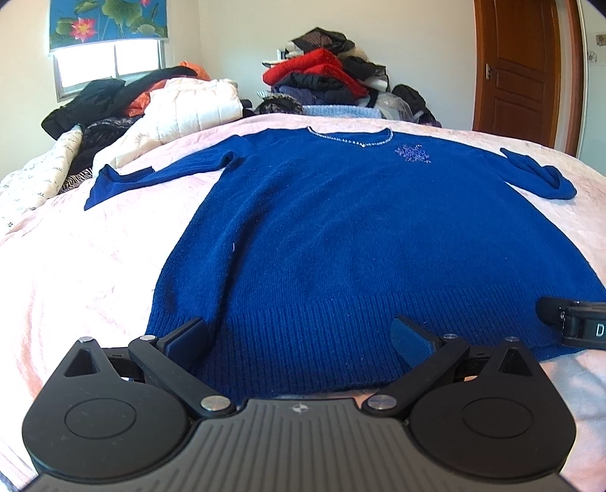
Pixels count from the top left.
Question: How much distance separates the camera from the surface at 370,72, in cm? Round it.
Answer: Depth: 167 centimeters.

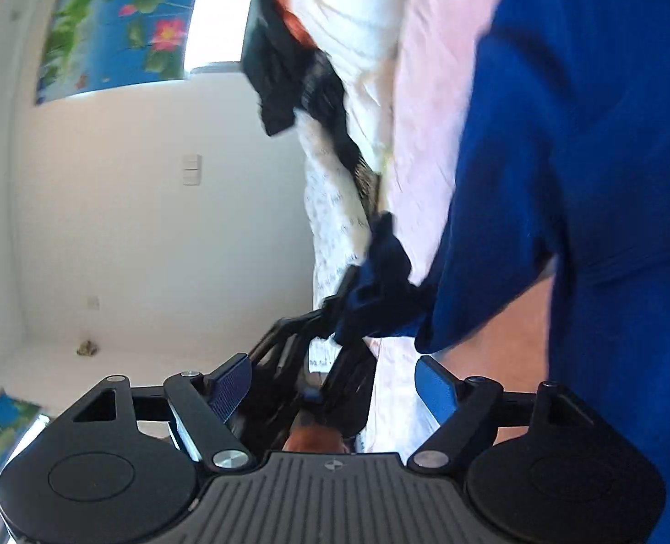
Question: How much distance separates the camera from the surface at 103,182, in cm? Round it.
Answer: Depth: 164 centimeters.

